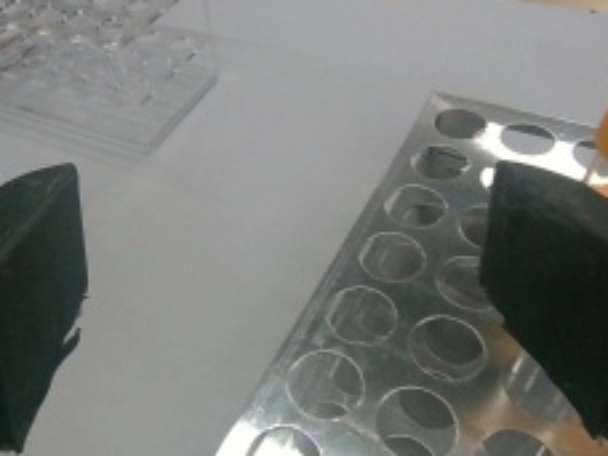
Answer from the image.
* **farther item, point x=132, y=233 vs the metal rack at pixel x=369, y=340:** Point x=132, y=233
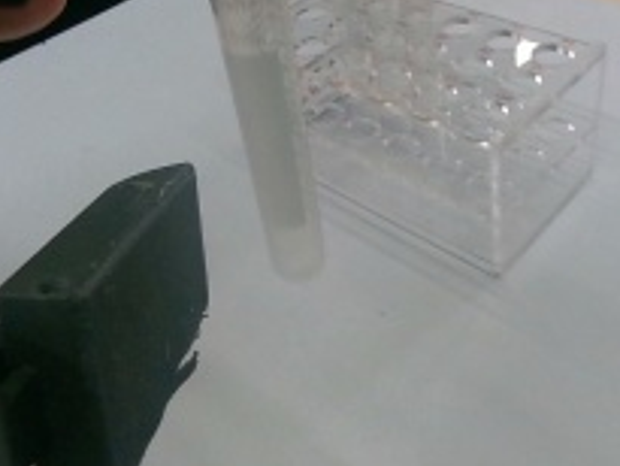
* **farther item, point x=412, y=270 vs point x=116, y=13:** Point x=116, y=13
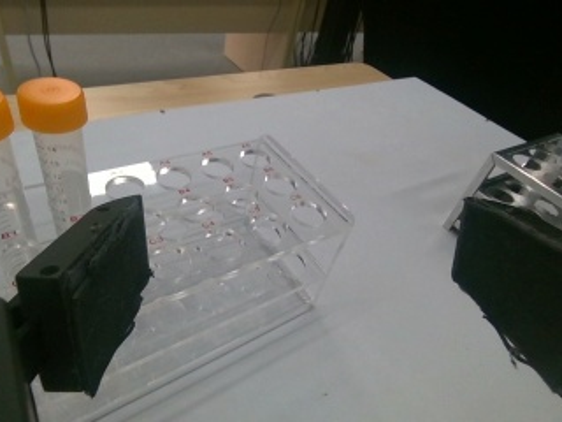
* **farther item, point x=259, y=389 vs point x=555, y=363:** Point x=259, y=389
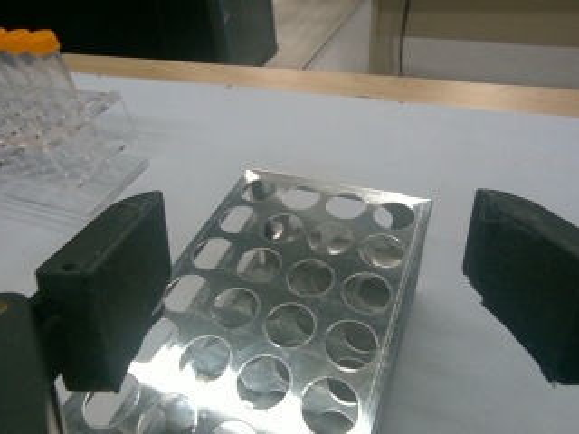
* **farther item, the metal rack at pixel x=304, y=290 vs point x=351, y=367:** The metal rack at pixel x=304, y=290
